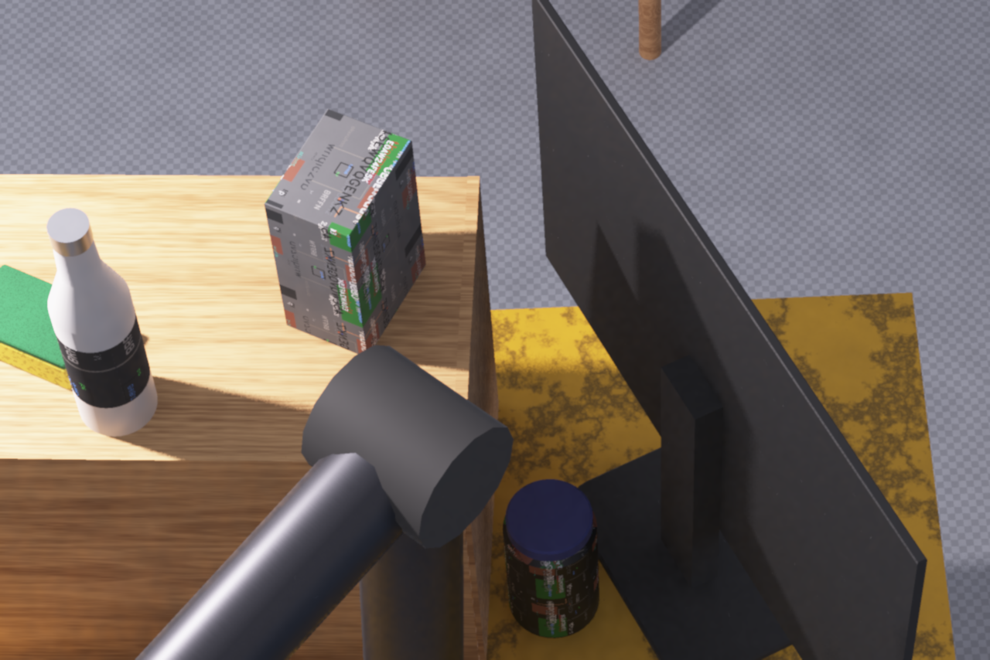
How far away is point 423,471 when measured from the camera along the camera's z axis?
6.367 ft

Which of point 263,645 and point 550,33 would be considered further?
point 550,33

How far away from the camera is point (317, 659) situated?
2.48 m

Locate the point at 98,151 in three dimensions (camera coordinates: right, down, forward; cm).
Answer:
(-49.3, -22.2, 368.4)

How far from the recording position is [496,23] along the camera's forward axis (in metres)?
3.77

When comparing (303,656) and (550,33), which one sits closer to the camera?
(550,33)

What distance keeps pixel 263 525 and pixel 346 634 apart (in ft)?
1.60

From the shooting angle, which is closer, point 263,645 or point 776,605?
point 263,645

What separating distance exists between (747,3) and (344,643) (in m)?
1.54

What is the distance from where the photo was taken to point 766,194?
3.60 meters

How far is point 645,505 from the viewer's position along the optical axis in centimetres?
255.9

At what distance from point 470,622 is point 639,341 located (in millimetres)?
270

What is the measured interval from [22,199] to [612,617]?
60.7cm

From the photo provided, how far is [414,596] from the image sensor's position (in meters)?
2.08

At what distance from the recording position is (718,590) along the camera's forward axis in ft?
8.23

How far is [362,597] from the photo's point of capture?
2.13 metres

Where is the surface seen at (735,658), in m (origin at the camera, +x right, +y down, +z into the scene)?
(0.201, 0.274, 2.473)
